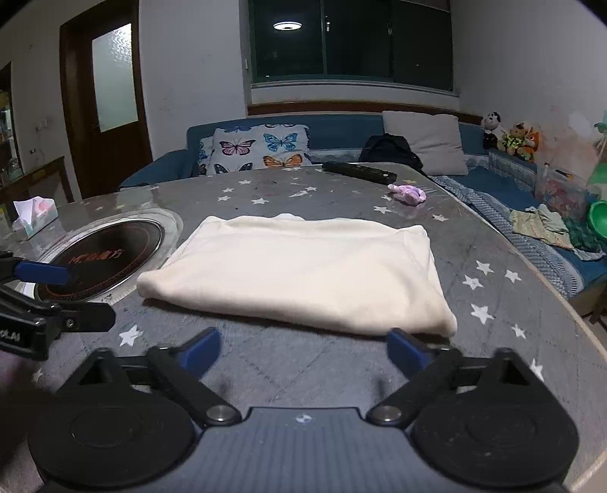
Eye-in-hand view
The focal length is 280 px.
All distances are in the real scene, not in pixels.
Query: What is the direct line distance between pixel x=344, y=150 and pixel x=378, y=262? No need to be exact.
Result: Straight line: 175 cm.
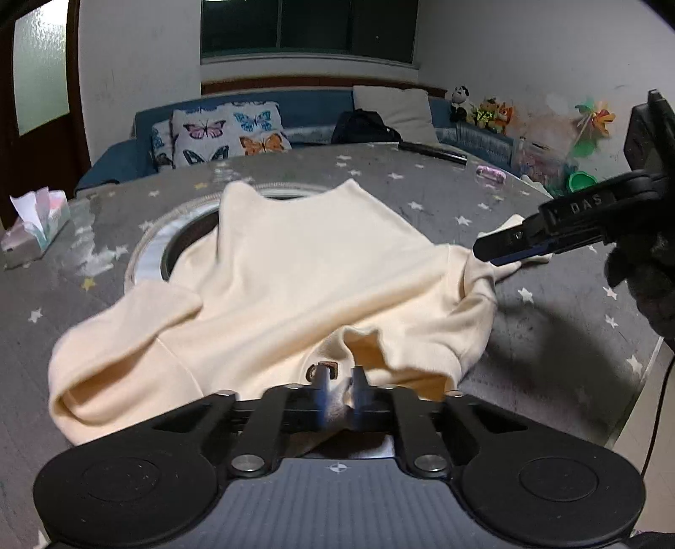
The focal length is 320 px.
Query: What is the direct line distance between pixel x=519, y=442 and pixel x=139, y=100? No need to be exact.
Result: Straight line: 212 cm.
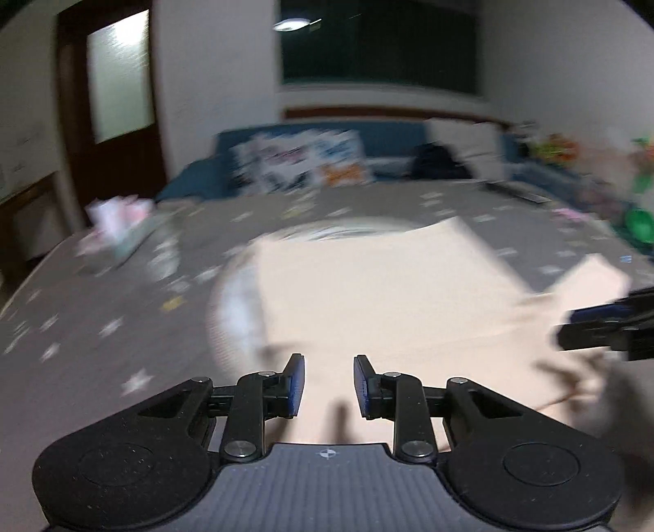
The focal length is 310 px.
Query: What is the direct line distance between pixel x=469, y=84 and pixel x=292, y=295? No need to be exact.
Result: Straight line: 324 cm.
